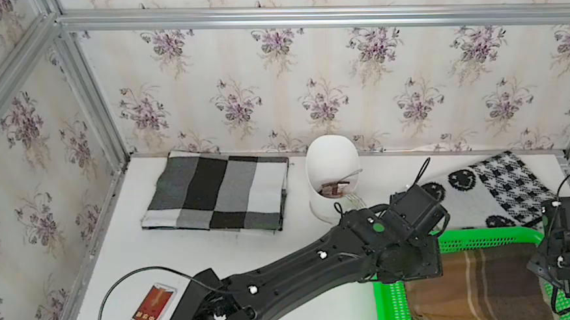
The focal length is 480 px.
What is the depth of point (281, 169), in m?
1.183
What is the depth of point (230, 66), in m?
1.074
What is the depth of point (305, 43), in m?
1.048
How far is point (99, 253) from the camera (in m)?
1.053
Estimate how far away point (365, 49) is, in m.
1.059
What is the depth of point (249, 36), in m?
1.029
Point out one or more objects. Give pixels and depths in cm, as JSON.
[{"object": "black white checkered scarf", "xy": [194, 191], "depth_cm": 112.2}]
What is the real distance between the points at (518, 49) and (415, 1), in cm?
26.5
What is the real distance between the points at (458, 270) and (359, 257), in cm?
44.6
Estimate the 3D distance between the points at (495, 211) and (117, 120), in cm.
93.4
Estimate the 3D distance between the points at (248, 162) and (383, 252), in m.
0.676
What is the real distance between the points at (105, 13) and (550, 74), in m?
0.982
